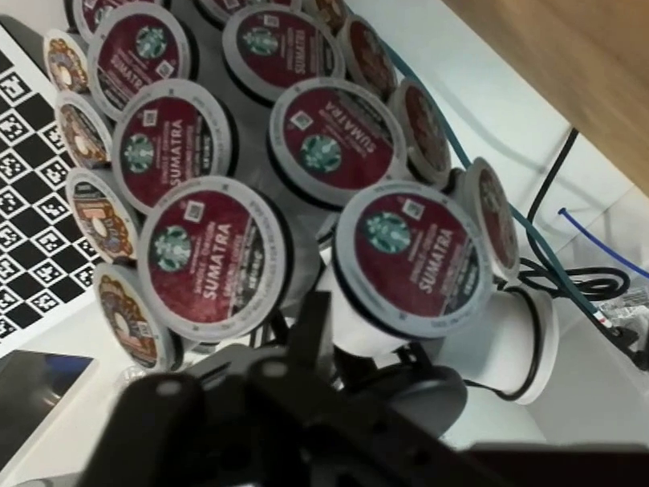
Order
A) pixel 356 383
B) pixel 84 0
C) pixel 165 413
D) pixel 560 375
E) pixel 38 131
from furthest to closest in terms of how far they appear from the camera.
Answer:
pixel 560 375
pixel 38 131
pixel 84 0
pixel 356 383
pixel 165 413

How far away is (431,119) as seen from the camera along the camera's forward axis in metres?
0.260

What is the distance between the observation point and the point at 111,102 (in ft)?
0.838

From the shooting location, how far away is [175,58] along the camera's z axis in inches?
9.40

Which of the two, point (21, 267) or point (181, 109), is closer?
point (181, 109)

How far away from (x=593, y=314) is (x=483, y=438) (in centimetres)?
21.7

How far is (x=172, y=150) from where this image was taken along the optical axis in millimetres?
216

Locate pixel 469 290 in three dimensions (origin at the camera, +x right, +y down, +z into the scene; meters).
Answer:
(0.043, 0.014, 0.169)

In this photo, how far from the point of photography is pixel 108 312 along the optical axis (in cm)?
24.8

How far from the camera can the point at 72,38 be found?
29.7cm

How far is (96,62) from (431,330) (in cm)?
18.6

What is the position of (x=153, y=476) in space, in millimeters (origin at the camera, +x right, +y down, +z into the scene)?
(-25, 34, 88)

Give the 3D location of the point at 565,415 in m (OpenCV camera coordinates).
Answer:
(0.356, 0.254, 0.838)

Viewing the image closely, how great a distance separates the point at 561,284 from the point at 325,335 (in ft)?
2.285

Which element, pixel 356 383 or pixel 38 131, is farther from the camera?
pixel 38 131

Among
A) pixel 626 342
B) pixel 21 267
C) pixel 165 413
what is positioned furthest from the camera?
pixel 626 342

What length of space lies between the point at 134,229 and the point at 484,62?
428mm

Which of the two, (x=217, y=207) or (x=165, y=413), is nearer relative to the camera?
(x=165, y=413)

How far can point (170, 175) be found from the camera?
21.6 centimetres

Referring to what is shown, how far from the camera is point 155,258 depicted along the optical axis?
18.8 centimetres

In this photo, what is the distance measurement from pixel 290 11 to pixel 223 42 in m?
0.034

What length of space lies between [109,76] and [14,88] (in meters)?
0.191

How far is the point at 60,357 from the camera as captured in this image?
757mm
